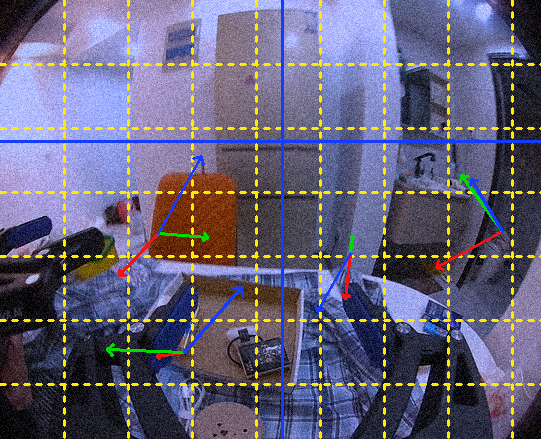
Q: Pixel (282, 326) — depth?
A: Close to 0.317 m.
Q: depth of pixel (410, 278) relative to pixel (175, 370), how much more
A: Roughly 1.239 m.
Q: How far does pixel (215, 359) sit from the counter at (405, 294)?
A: Close to 0.404 m.
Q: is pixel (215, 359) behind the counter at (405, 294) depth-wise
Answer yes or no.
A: No.
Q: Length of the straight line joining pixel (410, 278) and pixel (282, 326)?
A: About 1.663 m apart.
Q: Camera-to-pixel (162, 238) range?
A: 0.702 m.
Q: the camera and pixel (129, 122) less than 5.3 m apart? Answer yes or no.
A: Yes.
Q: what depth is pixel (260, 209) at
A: Depth: 1.064 m.
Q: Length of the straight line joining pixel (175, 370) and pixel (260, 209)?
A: They're about 0.901 m apart.
